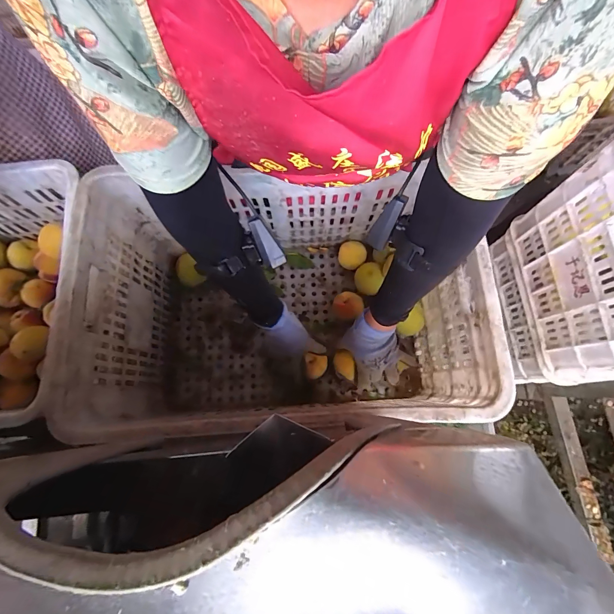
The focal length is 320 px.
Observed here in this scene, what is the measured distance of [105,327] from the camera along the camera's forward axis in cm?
46.1

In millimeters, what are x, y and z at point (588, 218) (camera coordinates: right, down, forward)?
(456, -144, 525)

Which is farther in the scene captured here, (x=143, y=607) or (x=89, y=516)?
(x=89, y=516)

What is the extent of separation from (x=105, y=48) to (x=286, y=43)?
0.350 ft

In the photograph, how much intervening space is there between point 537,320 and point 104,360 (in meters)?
0.79

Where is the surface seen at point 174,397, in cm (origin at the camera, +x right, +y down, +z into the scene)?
(-25.3, 17.3, 61.6)

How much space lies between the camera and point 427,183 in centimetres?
34.9

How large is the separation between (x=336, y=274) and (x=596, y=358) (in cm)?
47.1

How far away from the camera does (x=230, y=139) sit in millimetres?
279

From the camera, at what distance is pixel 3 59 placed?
19.24 inches

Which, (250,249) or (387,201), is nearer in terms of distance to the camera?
(250,249)

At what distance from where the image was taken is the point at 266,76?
0.694 ft

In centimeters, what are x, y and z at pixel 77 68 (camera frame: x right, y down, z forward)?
(-15.0, -15.6, 21.1)

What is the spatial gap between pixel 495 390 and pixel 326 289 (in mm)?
383

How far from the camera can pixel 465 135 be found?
0.25 meters

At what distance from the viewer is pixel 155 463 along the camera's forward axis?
300 mm

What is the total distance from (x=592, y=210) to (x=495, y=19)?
48.3 cm

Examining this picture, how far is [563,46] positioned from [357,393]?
546mm

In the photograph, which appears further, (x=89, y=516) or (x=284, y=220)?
(x=284, y=220)

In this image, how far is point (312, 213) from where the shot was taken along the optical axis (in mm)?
546

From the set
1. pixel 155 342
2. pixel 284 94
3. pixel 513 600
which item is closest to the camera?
pixel 513 600

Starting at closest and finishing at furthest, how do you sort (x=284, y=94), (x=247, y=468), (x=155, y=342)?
(x=284, y=94) → (x=247, y=468) → (x=155, y=342)

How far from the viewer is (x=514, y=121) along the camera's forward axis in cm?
22.0
